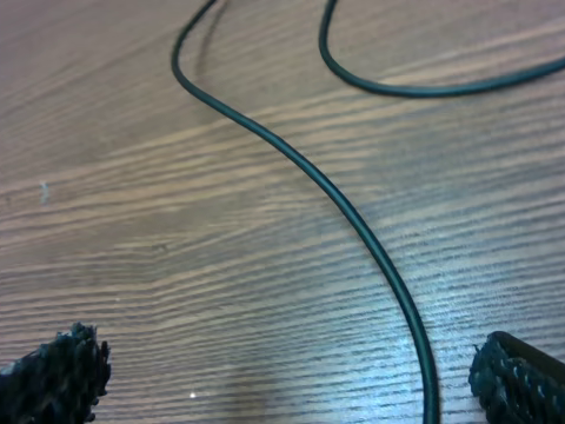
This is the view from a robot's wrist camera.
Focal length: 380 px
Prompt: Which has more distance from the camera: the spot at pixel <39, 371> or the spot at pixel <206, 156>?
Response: spot at pixel <206, 156>

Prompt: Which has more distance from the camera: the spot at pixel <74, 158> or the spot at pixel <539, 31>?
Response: spot at pixel <74, 158>

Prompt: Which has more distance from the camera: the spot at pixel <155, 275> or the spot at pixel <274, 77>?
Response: spot at pixel <274, 77>

